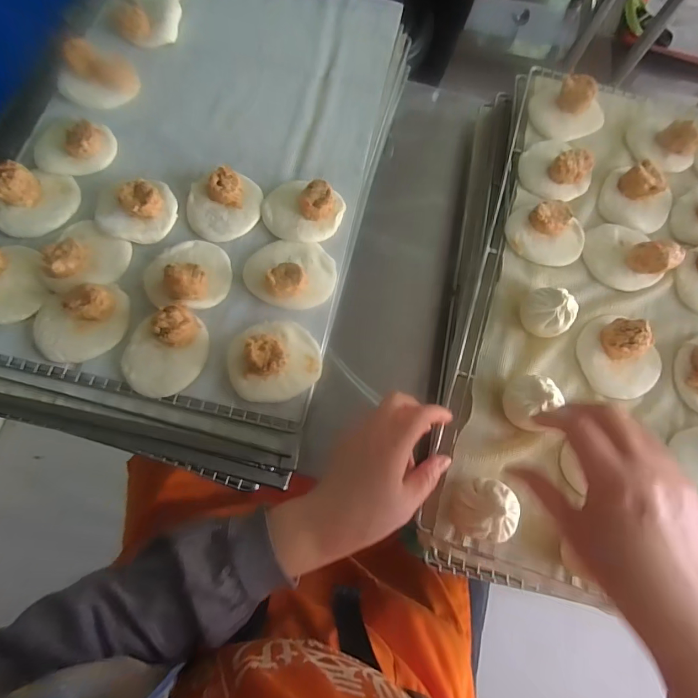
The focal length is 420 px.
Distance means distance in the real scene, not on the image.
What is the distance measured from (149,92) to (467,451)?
0.55 m

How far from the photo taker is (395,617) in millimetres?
487

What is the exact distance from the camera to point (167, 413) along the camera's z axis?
1.317ft

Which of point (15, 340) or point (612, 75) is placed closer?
point (15, 340)

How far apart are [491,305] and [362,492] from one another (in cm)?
24.3

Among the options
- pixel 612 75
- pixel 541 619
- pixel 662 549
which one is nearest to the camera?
pixel 662 549

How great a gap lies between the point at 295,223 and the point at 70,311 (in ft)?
0.79

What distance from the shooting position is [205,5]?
0.52m

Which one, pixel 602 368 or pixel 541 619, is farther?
pixel 541 619

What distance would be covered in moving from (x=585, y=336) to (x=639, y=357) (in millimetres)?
55

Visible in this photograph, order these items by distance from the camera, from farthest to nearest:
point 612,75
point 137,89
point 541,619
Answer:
1. point 612,75
2. point 541,619
3. point 137,89

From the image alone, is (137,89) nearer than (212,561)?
No

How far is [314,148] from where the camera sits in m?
0.49

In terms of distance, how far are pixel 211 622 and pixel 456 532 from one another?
20.9 cm

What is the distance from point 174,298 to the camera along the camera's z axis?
0.41 meters

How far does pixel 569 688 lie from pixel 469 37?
1.94m

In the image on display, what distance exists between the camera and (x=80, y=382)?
0.40 m

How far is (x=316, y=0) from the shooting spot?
0.55 metres

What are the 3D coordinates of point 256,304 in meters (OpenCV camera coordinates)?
(-0.096, -0.048, 0.429)

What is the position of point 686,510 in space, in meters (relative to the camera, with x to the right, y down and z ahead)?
(0.204, 0.096, 0.267)

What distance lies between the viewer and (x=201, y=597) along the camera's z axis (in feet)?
0.97

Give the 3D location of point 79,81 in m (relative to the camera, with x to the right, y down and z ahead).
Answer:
(-0.326, -0.325, 0.475)

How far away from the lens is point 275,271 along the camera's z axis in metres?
0.42
